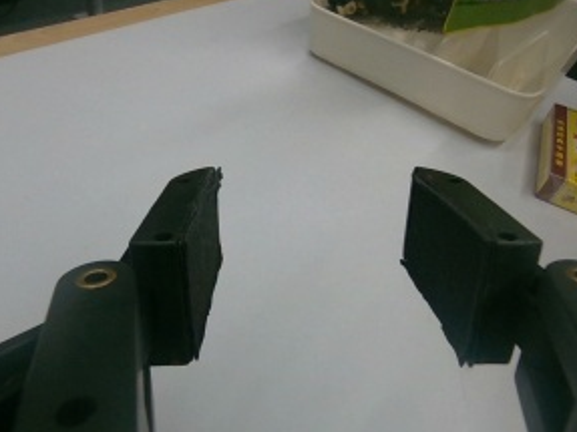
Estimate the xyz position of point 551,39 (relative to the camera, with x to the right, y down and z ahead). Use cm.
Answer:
(24.6, -16.5, 40.9)

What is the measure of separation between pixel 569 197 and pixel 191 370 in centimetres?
29.1

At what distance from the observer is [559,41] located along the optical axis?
1.333 feet

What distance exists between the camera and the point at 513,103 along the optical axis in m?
0.33

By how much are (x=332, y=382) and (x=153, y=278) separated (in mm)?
147

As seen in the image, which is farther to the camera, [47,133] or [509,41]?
[509,41]

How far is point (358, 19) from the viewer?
41.8 centimetres

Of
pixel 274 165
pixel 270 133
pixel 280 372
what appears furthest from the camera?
pixel 270 133

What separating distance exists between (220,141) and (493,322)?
0.27m

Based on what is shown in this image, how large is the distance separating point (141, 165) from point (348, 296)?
0.521ft

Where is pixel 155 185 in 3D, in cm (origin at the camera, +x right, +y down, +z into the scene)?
(-8.4, -1.9, 27.7)

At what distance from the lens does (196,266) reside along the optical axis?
0.285 ft

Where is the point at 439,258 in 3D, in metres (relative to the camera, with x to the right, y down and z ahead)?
(0.033, 0.009, 0.095)

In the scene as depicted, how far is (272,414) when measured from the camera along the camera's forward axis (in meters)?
0.19

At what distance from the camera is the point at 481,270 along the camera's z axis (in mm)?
79

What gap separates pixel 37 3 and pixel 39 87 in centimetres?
194.6

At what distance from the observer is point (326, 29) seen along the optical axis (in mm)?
407

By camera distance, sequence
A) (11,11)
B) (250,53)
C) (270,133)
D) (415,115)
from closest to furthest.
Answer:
1. (270,133)
2. (415,115)
3. (250,53)
4. (11,11)

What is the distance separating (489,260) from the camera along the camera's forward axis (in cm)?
7.8

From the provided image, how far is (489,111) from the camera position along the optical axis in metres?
0.35

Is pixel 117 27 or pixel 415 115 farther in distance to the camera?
pixel 117 27

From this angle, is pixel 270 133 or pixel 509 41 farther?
pixel 509 41

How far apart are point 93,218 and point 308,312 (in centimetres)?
13.4
